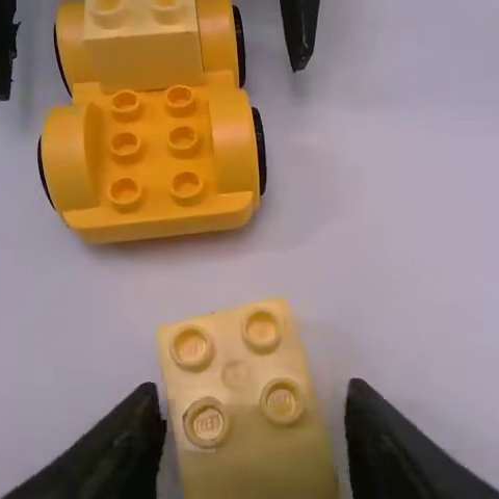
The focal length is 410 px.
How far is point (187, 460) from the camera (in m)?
0.081
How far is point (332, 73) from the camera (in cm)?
16.2
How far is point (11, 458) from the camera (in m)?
0.100
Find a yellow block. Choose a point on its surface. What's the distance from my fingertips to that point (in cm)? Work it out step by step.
Where the fingertips would meet: pixel (254, 403), depth ≈ 9.5 cm
Yellow block: pixel (252, 439), depth ≈ 8.3 cm
Forward = object depth − fingertip depth = 8.3 − 9.5 = -1.2 cm
Right of the fingertips ≈ -0.1 cm
Down from the fingertips ≈ 0.3 cm
Total distance = √(forward² + right² + down²) = √((-1.2)² + (-0.1)² + 0.3²) = 1.2 cm
